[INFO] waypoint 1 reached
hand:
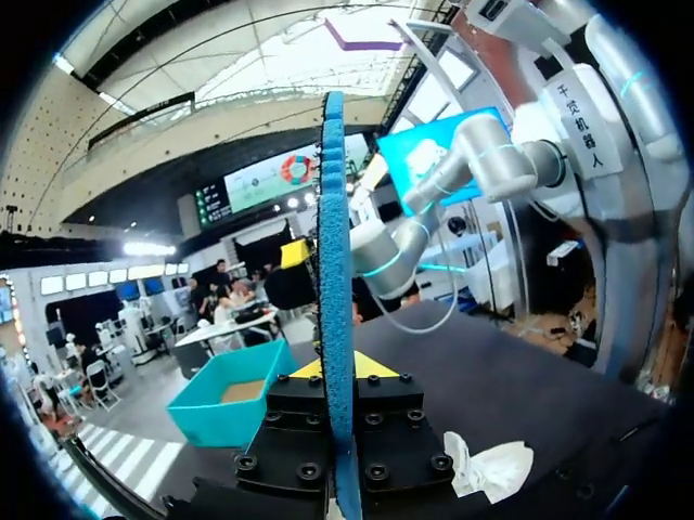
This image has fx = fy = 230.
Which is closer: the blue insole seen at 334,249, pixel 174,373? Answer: the blue insole seen at 334,249
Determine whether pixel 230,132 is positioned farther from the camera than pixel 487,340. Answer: yes
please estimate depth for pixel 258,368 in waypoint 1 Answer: about 0.73 m
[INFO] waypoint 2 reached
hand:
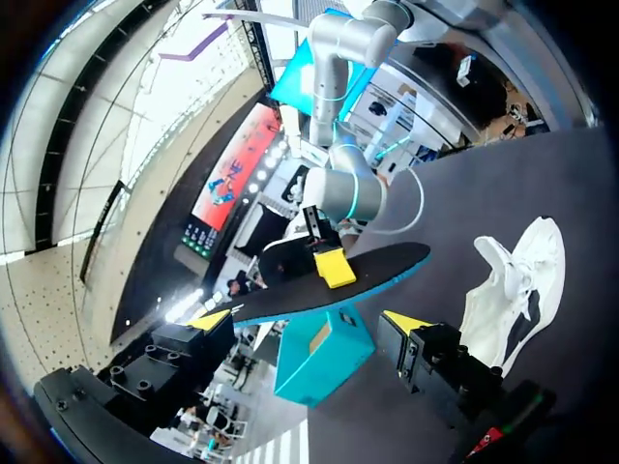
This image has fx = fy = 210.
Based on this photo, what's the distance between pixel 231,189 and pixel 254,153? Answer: about 1.32 m
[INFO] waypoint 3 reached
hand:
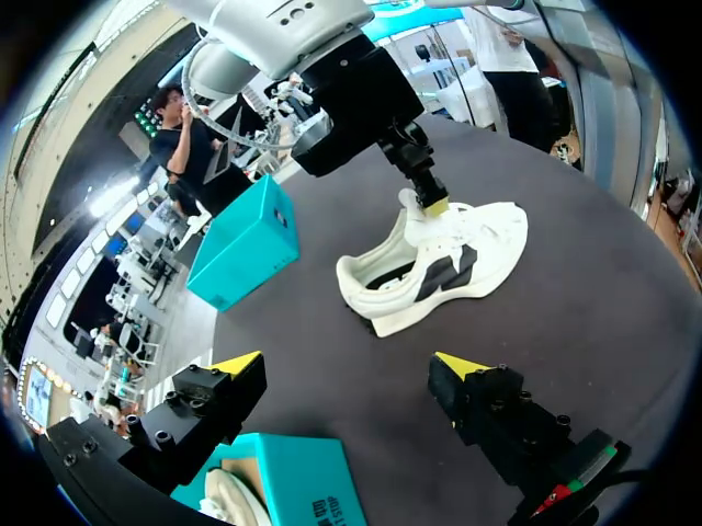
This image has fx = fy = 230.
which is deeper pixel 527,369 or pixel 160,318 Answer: pixel 160,318
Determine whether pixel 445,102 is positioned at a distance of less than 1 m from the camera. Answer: no
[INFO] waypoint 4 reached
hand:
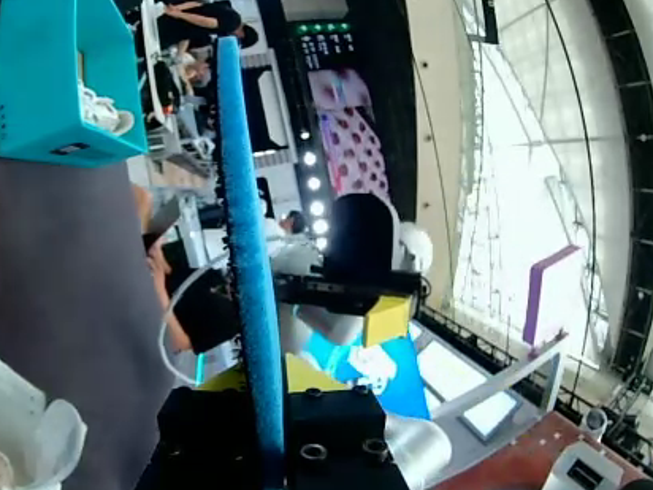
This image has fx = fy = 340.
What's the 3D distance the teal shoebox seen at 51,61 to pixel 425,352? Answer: about 4.40 m
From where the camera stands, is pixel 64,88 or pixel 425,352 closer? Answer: pixel 64,88
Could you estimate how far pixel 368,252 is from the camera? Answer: about 0.30 m
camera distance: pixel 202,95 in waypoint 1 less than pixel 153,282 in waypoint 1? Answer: yes
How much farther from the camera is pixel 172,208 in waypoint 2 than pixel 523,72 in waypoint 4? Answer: 0.78 m
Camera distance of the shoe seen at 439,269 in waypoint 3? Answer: about 0.25 m
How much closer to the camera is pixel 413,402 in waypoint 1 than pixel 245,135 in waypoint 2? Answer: 5.48 m
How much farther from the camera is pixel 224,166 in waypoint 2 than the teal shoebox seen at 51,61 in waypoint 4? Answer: 5.42 m
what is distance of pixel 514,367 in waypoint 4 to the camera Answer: about 2.14 m
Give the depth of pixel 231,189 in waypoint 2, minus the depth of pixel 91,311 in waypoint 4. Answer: 5.33 m
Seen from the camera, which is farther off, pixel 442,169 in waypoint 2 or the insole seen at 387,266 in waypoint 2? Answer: pixel 442,169 in waypoint 2
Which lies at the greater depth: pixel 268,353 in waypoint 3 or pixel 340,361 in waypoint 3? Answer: pixel 268,353 in waypoint 3
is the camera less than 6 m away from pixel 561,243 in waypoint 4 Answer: yes
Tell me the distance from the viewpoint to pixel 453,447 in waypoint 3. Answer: about 0.18 m
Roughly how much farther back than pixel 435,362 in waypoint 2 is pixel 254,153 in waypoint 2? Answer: about 5.62 m
